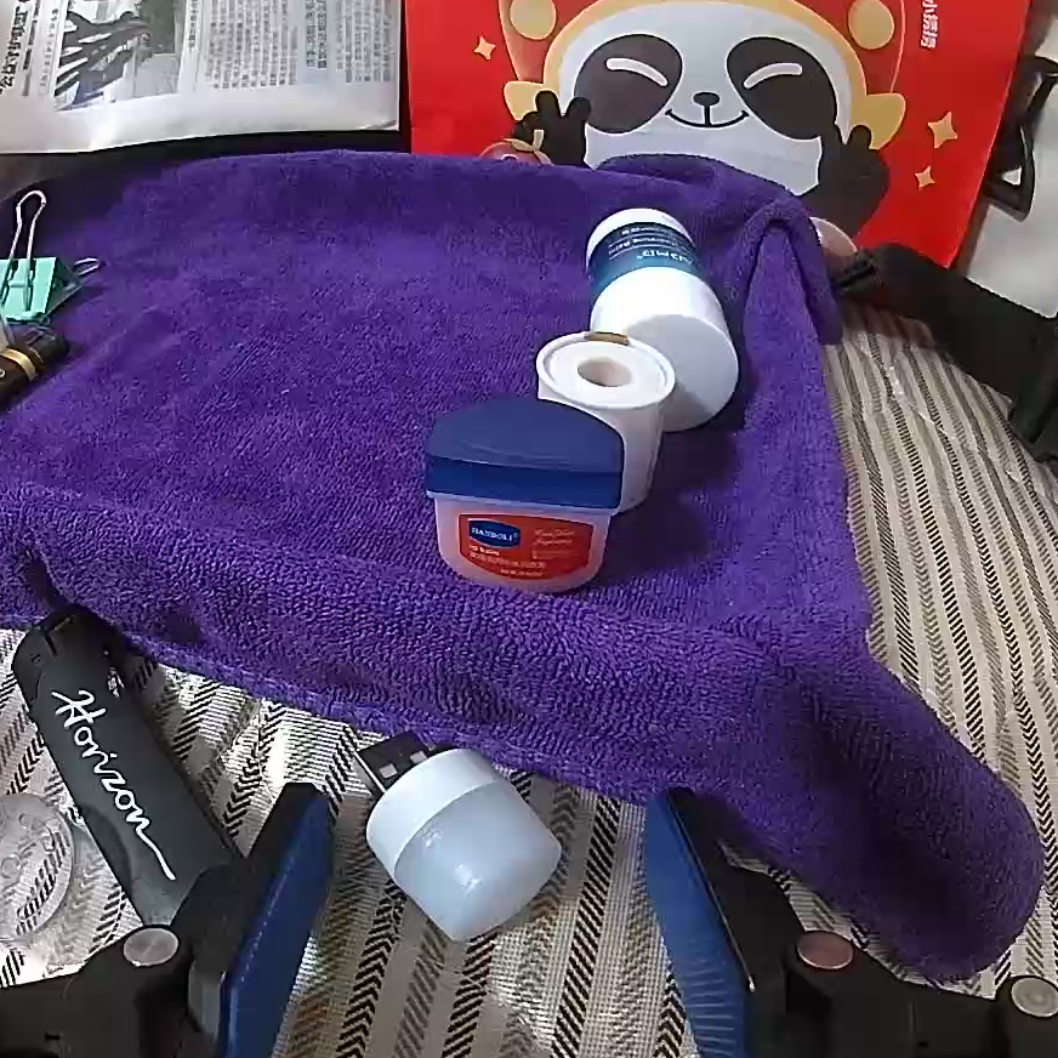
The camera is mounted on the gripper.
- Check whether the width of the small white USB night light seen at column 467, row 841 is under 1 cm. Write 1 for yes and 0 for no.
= 0
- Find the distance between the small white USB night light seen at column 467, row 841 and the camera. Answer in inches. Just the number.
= 4.1
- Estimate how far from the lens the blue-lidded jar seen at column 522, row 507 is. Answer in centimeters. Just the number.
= 13.2
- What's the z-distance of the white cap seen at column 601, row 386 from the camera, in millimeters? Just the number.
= 158
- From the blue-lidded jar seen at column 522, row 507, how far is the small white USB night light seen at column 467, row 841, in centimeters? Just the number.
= 5.9
